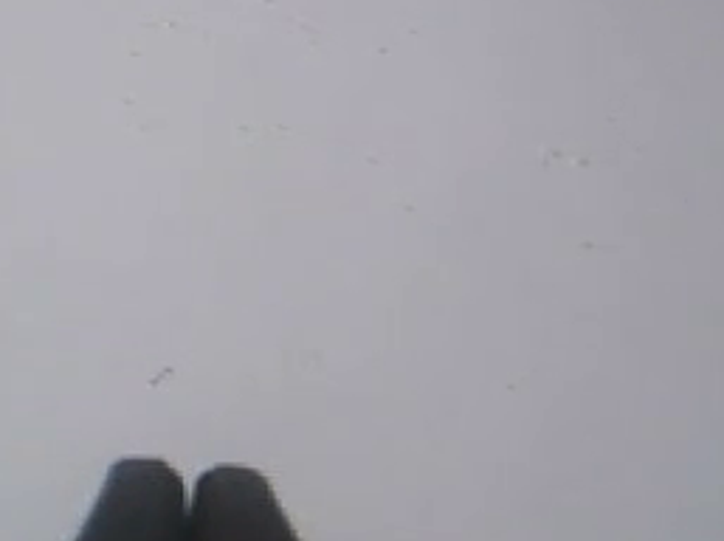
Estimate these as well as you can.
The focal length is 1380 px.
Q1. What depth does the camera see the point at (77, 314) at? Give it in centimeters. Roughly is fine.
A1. 35

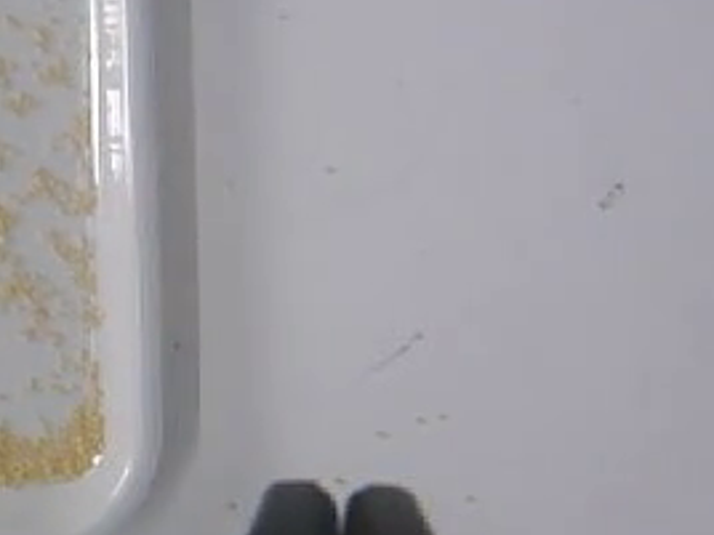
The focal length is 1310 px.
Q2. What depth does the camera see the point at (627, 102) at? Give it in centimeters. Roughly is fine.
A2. 30

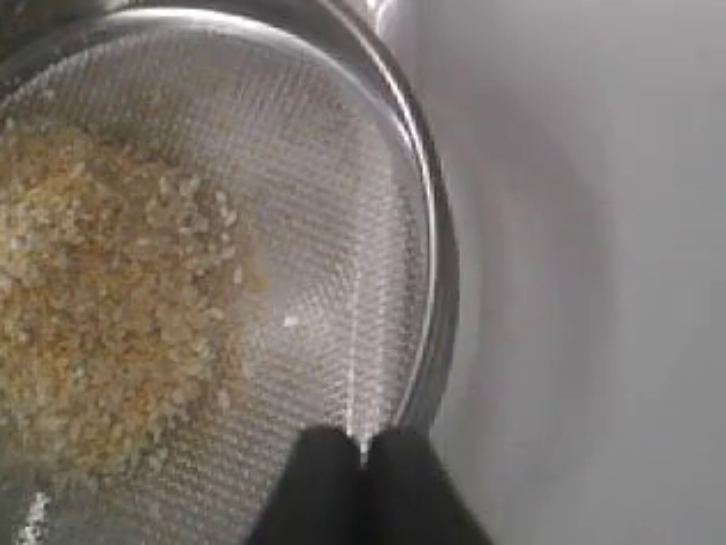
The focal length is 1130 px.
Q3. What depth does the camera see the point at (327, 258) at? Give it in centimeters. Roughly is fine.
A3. 34

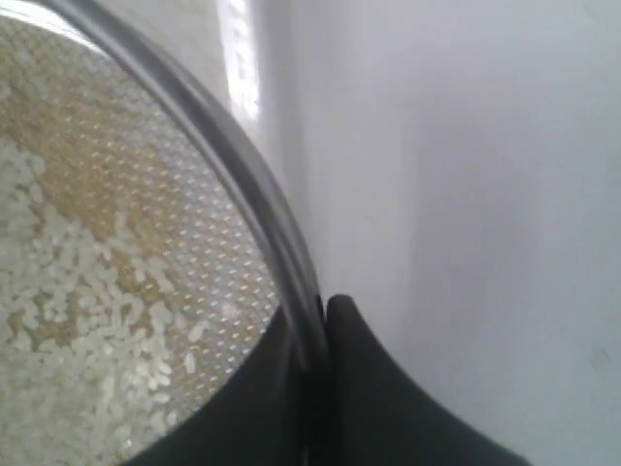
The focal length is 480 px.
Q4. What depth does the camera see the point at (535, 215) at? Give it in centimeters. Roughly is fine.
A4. 16

